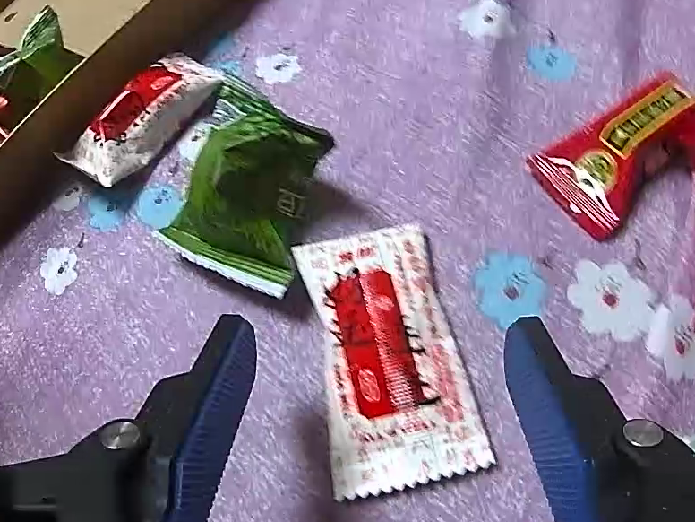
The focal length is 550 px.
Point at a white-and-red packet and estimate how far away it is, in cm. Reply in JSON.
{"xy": [404, 422], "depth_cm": 13.0}
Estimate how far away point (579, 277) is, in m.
0.147
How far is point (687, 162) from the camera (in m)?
0.158
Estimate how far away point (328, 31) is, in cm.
23.0
